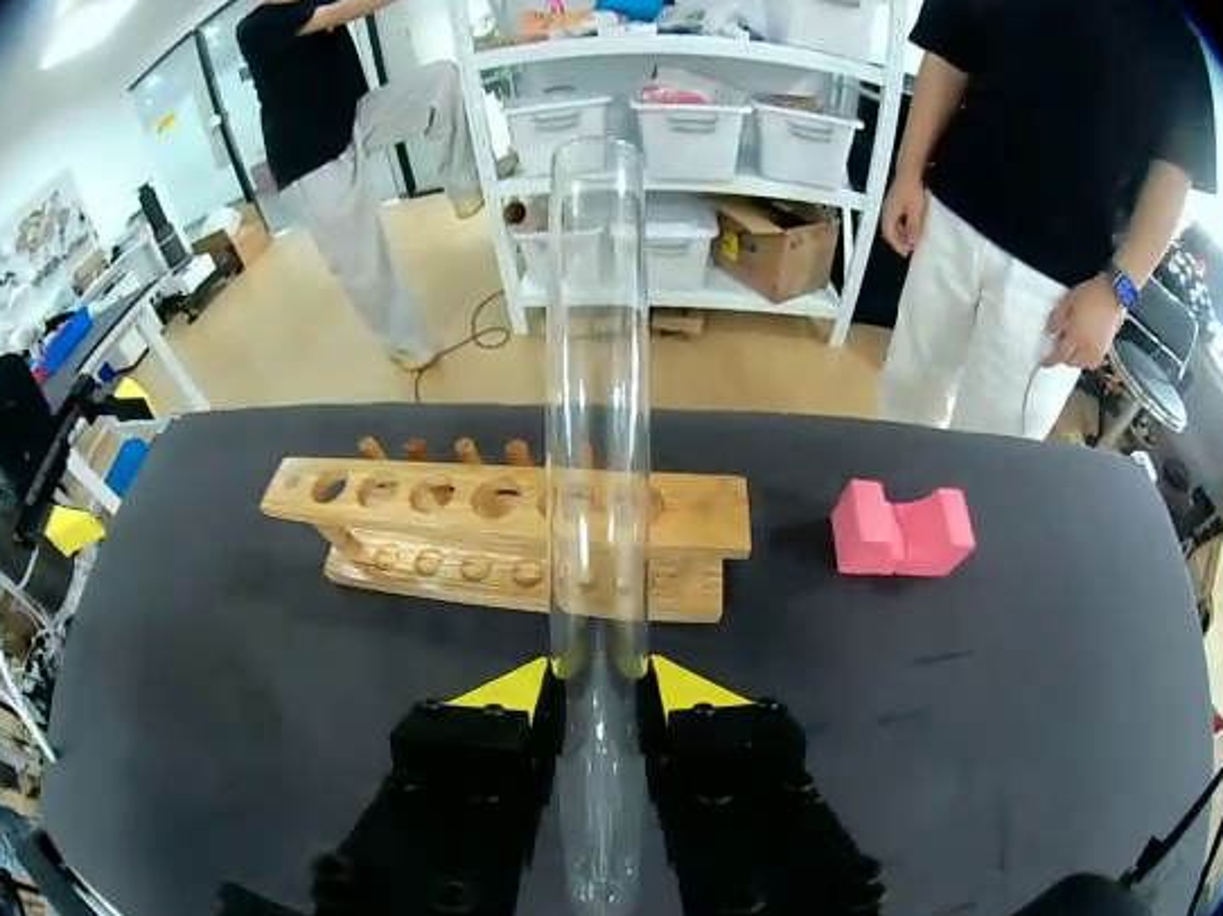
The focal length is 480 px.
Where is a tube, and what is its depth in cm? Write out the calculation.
Location: (601, 504)
Edges: (550, 531), (649, 530)
Size in the image = sqrt((649 - 550)^2 + (531 - 530)^2) = 99 px
Physical size ≈ 2.2 cm
Depth = focal length * physical size / size in the image = 480 * 2.2 / 99 = 10.7 cm
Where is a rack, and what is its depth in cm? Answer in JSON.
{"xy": [860, 206], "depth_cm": 108.4}
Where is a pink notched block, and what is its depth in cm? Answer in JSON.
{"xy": [881, 538], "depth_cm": 23.0}
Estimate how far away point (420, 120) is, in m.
0.939
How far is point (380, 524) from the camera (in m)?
0.194
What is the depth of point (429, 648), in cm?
24.3
